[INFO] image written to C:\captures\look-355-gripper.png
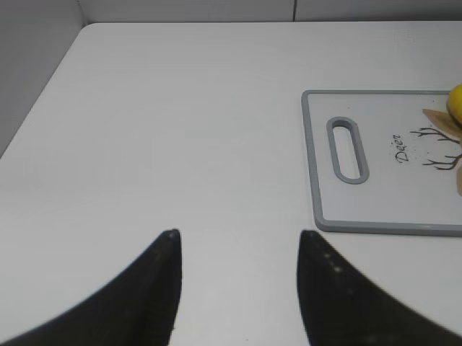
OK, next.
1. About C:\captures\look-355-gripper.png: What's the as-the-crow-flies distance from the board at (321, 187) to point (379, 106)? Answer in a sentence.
It's about 6.5 in.
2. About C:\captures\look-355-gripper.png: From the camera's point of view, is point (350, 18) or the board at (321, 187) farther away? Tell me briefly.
point (350, 18)
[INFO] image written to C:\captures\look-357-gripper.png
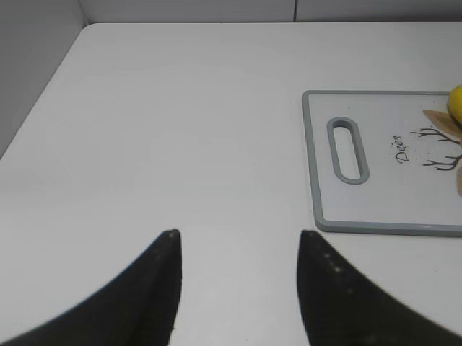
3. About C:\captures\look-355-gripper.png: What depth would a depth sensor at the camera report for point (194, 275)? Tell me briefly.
Maybe 13.5 in.
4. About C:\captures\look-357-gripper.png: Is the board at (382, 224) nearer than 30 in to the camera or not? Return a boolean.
true
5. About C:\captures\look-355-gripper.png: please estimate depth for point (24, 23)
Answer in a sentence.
I'd estimate 19.4 in.
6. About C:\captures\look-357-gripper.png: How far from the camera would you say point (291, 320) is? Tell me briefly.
About 12.4 in.
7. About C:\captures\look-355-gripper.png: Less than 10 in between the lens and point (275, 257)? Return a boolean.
false
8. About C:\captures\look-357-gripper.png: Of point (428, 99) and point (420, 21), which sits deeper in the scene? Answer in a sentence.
Point (420, 21) is the more distant one.
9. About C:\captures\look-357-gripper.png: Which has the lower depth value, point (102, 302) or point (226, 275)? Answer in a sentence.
Point (102, 302) is closer.
